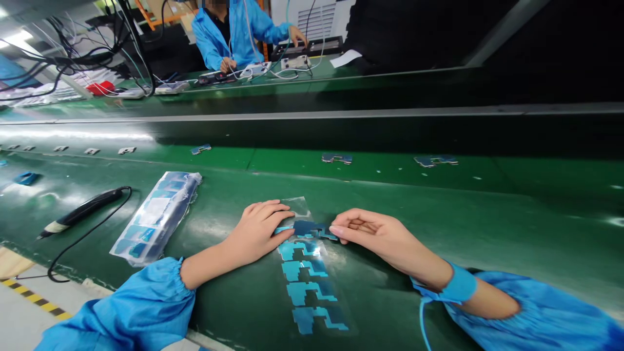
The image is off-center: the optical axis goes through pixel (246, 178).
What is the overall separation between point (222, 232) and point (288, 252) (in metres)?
0.132

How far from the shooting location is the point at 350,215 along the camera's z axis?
23.5 centimetres

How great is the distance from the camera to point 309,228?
0.243 metres

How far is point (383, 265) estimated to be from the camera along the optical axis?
0.799 ft

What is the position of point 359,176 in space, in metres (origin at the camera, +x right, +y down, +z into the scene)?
(0.254, -0.006, 0.350)

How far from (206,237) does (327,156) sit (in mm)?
384

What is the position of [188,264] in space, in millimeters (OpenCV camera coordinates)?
(-95, 183, 249)

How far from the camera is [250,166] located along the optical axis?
0.426 meters

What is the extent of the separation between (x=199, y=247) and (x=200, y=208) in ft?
0.346

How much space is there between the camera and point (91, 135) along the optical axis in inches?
29.21

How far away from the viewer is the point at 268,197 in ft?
1.136

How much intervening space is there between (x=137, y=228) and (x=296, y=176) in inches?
14.79

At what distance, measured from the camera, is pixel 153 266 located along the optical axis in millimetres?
255

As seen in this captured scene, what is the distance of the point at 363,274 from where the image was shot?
0.241 meters

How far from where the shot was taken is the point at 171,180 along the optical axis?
391 mm

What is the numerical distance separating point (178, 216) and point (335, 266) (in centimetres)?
32.6

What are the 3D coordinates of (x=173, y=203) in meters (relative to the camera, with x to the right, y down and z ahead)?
(-0.164, 0.072, 0.344)

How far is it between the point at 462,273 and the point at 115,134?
1095 millimetres
